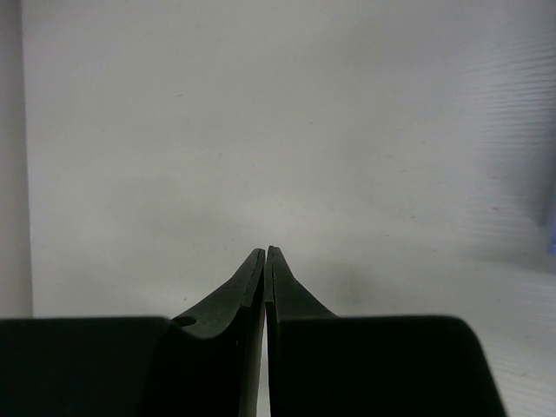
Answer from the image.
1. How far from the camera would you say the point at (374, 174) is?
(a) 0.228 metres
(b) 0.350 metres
a
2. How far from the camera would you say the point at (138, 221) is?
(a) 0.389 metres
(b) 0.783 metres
a
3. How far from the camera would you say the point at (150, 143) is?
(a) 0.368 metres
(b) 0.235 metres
a
